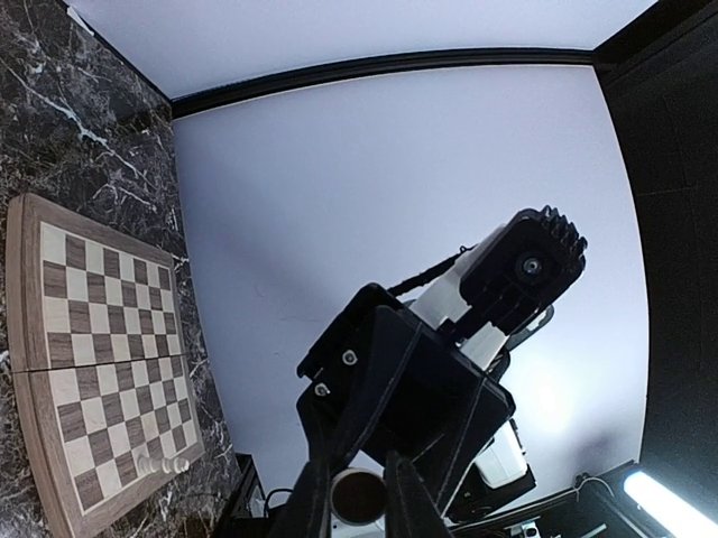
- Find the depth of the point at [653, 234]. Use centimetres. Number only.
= 85.2
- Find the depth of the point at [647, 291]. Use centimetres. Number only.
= 73.0
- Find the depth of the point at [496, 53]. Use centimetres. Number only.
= 69.7
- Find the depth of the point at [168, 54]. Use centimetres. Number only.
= 51.0
